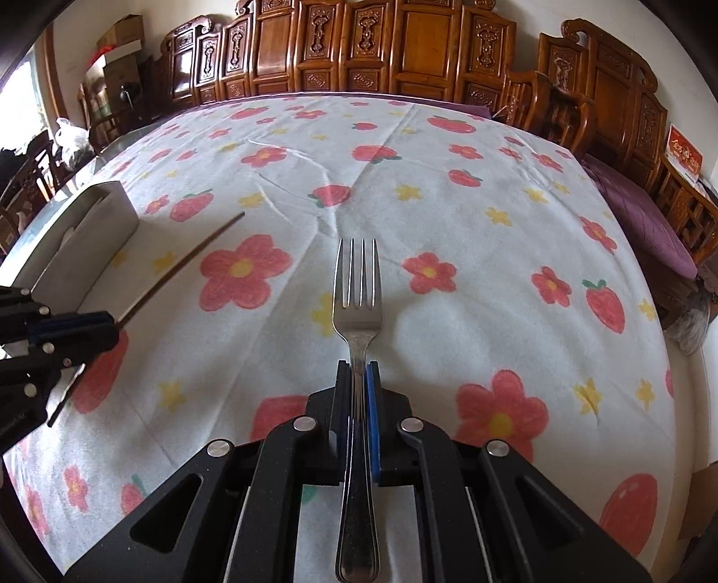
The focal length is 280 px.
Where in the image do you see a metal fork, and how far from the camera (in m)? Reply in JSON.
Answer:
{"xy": [358, 320], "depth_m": 0.143}

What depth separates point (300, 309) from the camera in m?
0.154

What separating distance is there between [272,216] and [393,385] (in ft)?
0.517

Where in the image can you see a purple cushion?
[637, 215]

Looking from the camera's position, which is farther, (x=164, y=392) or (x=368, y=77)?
(x=368, y=77)

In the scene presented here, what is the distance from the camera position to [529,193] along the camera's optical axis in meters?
0.237

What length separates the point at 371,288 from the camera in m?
0.154

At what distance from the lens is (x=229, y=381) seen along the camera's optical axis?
12.8 cm

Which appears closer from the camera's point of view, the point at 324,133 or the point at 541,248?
the point at 541,248

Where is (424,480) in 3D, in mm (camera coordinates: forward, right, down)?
(58, 17, 45)

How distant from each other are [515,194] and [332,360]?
24.1 centimetres

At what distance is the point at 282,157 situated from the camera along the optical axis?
0.271 metres

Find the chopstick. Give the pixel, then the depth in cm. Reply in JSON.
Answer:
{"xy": [187, 259], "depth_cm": 18.1}

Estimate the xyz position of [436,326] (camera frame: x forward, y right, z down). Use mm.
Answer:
(147, 43, 13)

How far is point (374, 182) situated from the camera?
232 mm

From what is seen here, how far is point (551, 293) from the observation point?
0.160m

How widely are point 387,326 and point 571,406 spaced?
120 millimetres

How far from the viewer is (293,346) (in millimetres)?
140

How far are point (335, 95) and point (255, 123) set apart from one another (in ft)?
2.344

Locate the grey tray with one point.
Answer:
(99, 211)
